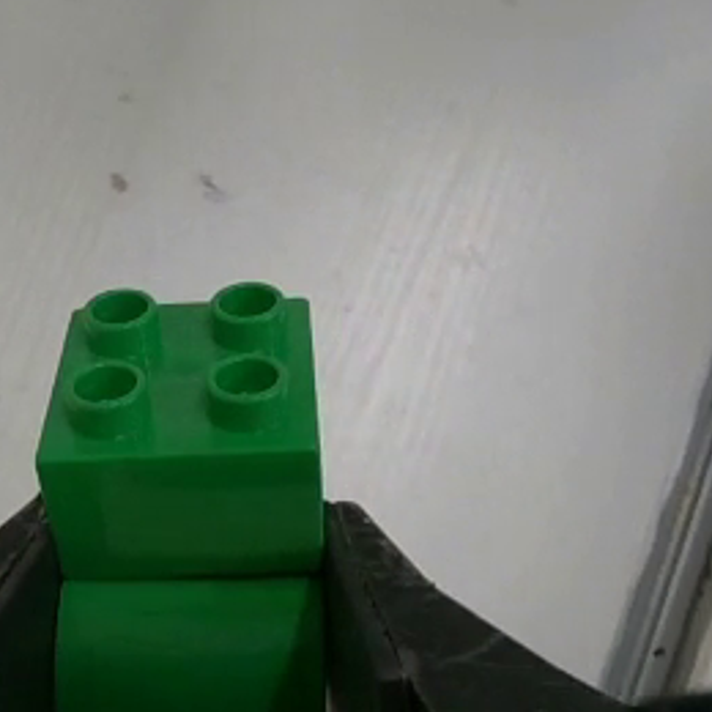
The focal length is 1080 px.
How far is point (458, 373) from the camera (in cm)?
33.7
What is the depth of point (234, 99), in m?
0.32
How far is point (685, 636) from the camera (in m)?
0.36
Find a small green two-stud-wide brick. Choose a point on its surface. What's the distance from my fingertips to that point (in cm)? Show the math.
Where the fingertips would meet: at (193, 521), depth: about 14.9 cm
Small green two-stud-wide brick: at (182, 469), depth: about 11.6 cm
Ahead = object depth - fingertip depth = 11.6 - 14.9 = -3.3 cm
Right of the fingertips: about 0.0 cm
Down from the fingertips: about -0.9 cm
Distance = sqrt(ahead^2 + right^2 + down^2) = sqrt((-3.3)^2 + 0.0^2 + (-0.9)^2) = 3.4 cm
